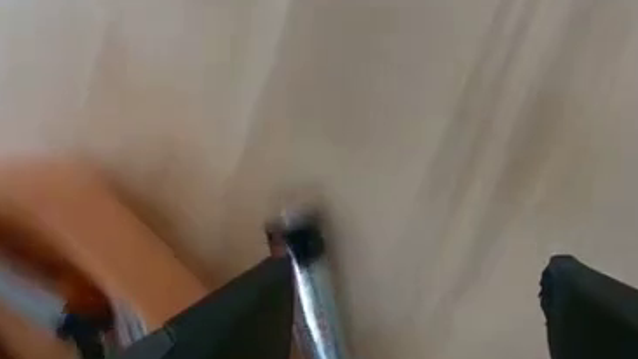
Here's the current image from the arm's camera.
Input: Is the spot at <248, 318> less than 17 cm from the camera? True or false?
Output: true
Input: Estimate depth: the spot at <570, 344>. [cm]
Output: about 8.7 cm
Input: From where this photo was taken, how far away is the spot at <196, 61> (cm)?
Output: about 15.5 cm
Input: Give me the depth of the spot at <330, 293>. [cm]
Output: about 15.7 cm
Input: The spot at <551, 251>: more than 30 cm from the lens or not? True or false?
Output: false
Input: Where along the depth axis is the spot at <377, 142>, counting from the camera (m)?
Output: about 0.150 m
